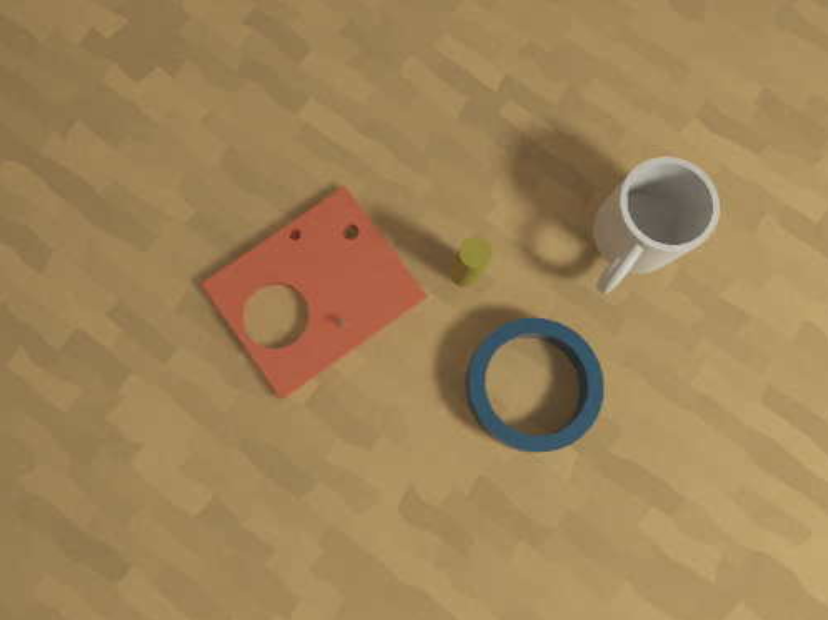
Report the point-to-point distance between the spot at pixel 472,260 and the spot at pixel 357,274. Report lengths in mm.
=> 98 millimetres.
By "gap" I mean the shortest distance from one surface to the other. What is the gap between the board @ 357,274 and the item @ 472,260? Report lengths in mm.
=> 25 millimetres.
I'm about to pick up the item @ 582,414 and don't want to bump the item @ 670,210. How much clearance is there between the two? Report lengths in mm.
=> 34 millimetres.
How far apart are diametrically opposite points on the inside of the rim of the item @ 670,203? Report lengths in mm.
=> 61 millimetres.
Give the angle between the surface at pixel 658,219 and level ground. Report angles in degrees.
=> 0°.
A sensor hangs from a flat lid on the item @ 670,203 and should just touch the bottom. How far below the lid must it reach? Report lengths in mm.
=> 66 millimetres.
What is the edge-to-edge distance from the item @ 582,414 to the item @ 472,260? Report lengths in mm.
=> 41 millimetres.
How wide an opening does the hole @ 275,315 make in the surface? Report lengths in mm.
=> 52 millimetres.
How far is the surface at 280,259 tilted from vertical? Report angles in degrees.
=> 90°.
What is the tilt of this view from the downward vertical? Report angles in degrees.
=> 11°.
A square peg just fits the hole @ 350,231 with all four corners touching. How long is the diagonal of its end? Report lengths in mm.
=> 13 millimetres.
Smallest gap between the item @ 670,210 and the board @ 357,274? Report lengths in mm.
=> 127 millimetres.
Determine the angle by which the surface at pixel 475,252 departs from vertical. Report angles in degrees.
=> 90°.
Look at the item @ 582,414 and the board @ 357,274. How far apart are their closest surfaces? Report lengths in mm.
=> 55 millimetres.
